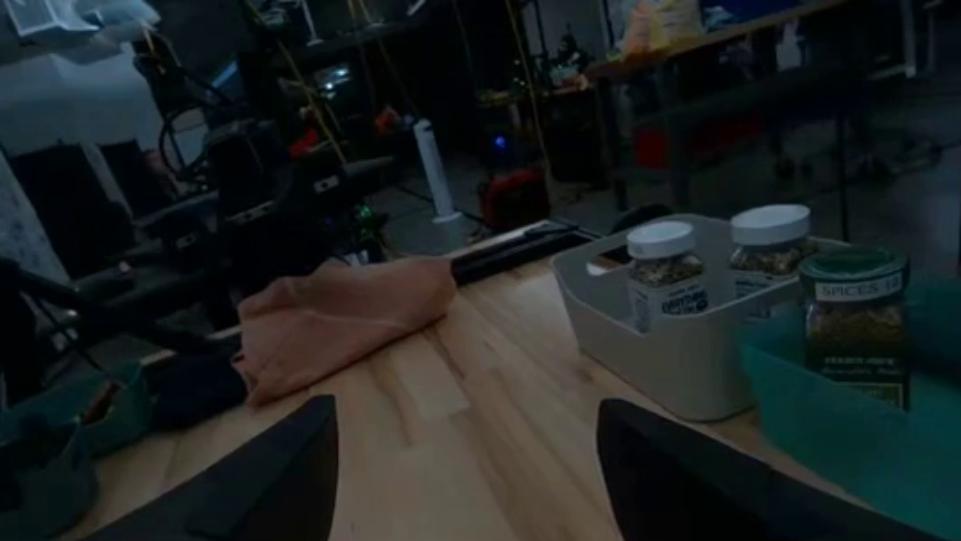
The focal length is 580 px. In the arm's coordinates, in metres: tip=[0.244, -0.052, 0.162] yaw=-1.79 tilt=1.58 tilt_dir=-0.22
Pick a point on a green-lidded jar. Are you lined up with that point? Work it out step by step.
Green-lidded jar: at (854, 278)
Spot straight below the gripper: below the picture
Gap right in the picture ~ 0.178 m
Gap up in the picture ~ 0.167 m
Picture right, in the arm's axes = (cos(yaw), sin(yaw)) = (cos(-1.79), sin(-1.79)) = (-0.217, -0.976)
Picture up, in the arm's axes = (-sin(yaw), cos(yaw)) = (0.976, -0.217)
Move = gap right * picture right + gap up * picture up = 0.178 * (-0.217, -0.976) + 0.167 * (0.976, -0.217) = (0.124, -0.210) m
New position = tip + move = (0.244, -0.052) + (0.124, -0.210) = (0.368, -0.262) m
Distance to move = sqrt(0.124**2 + (-0.210)**2) = 0.244 m
Lined up (within 0.02 m)? 0.244 >= 0.02, so no
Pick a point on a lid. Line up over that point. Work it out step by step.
Lid: at (773, 224)
Spot straight below the gripper: below the picture
Gap right in the picture ~ 0.194 m
Gap up in the picture ~ 0.261 m
Picture right, in the arm's axes = (cos(yaw), sin(yaw)) = (cos(-1.79), sin(-1.79)) = (-0.217, -0.976)
Picture up, in the arm's axes = (-sin(yaw), cos(yaw)) = (0.976, -0.217)
Move = gap right * picture right + gap up * picture up = 0.194 * (-0.217, -0.976) + 0.261 * (0.976, -0.217) = (0.213, -0.246) m
New position = tip + move = (0.244, -0.052) + (0.213, -0.246) = (0.457, -0.298) m
Distance to move = sqrt(0.213**2 + (-0.246)**2) = 0.325 m
Lined up before the move (within 0.02 m)? 0.325 >= 0.02, so no
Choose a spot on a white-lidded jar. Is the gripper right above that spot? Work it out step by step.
White-lidded jar: at (666, 269)
Spot straight below the gripper: below the picture
Gap right in the picture ~ 0.134 m
Gap up in the picture ~ 0.290 m
Picture right, in the arm's axes = (cos(yaw), sin(yaw)) = (cos(-1.79), sin(-1.79)) = (-0.217, -0.976)
Picture up, in the arm's axes = (-sin(yaw), cos(yaw)) = (0.976, -0.217)
Move = gap right * picture right + gap up * picture up = 0.134 * (-0.217, -0.976) + 0.290 * (0.976, -0.217) = (0.254, -0.194) m
New position = tip + move = (0.244, -0.052) + (0.254, -0.194) = (0.498, -0.246) m
Distance to move = sqrt(0.254**2 + (-0.194)**2) = 0.320 m
Lined up (within 0.02 m)? 0.320 >= 0.02, so no
